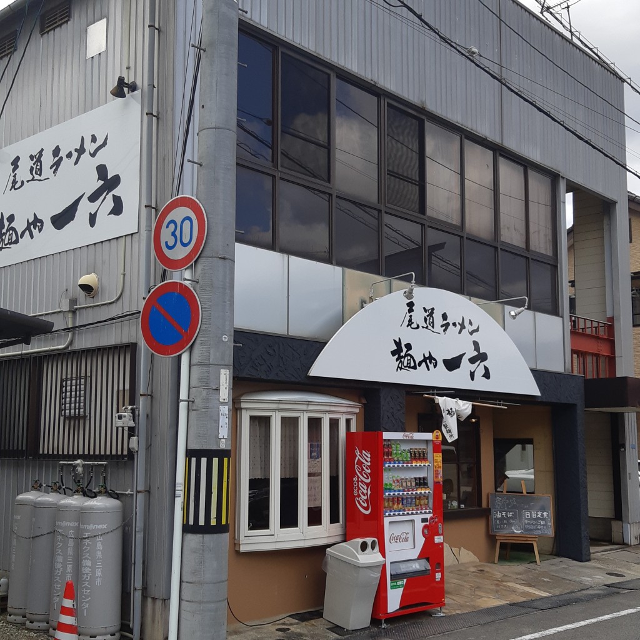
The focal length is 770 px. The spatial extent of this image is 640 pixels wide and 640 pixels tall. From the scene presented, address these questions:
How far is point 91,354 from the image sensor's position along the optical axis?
9.75 meters

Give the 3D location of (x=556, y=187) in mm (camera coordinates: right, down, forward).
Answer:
(4849, -2723, 15797)

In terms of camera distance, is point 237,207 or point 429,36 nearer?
point 237,207

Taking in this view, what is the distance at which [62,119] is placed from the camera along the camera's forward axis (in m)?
10.9

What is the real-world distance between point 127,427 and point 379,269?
459cm

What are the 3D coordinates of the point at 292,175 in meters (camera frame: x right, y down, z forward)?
(-0.38, -1.95, 10.40)

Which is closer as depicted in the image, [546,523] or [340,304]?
[340,304]

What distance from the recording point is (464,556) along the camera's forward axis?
1327 cm

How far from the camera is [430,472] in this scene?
10.5 meters

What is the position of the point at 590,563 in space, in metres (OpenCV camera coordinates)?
(4.98, 4.49, 14.20)

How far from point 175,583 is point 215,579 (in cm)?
33

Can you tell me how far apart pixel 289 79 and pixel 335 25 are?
1294 millimetres

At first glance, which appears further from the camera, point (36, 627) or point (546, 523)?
point (546, 523)

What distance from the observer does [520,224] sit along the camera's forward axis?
14836 millimetres

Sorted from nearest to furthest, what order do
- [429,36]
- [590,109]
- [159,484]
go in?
[159,484] → [429,36] → [590,109]

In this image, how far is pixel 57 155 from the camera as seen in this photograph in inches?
424

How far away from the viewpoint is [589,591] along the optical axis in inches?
467

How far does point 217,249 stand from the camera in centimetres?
581

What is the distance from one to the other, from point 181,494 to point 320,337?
4999mm

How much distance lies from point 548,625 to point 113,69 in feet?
29.4

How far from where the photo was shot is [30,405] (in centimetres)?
1046

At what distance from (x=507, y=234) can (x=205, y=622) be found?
10.8 meters

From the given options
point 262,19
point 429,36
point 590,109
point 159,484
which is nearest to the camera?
point 159,484
